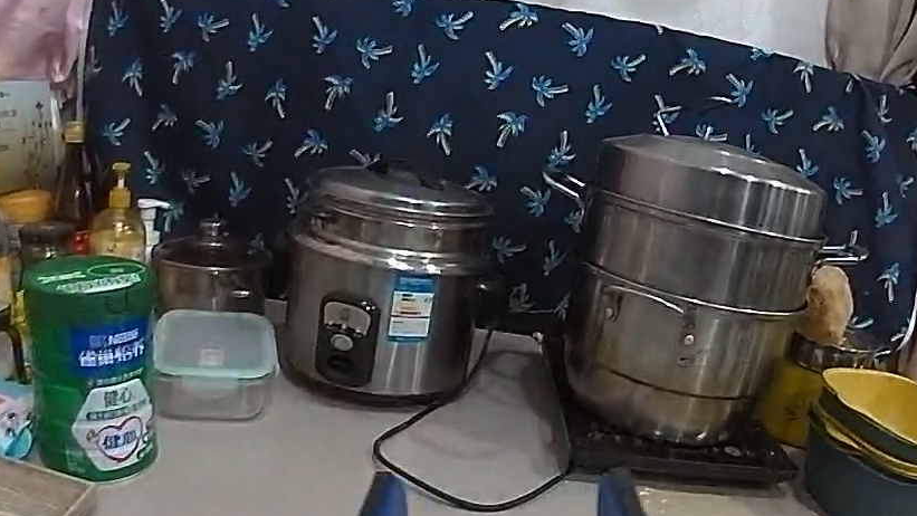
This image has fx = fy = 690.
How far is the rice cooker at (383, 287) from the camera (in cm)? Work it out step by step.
Physical size ≈ 21.9 cm
Edges: (292, 275), (475, 300)
Size in pixels = √((475 - 292)² + (300 - 275)²) = 185 px
Depth = focal length × physical size / size in pixels = 690 × 21.9 / 185 = 81.7 cm
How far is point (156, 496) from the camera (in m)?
0.549
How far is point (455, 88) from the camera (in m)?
0.965
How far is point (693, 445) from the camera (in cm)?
74.9
